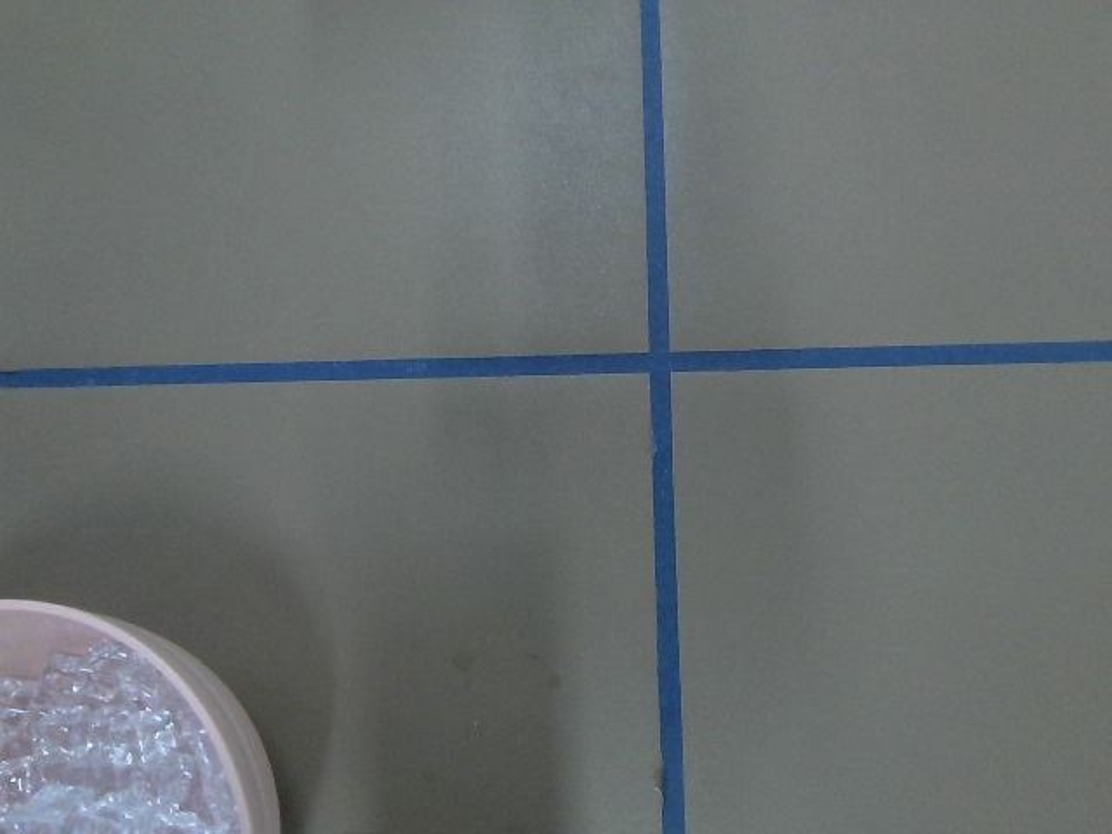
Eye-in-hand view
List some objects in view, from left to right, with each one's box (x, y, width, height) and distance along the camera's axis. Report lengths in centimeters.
- clear bubble wrap: [0, 641, 240, 193]; 34.2 cm
- pink round container: [0, 599, 280, 235]; 33.2 cm

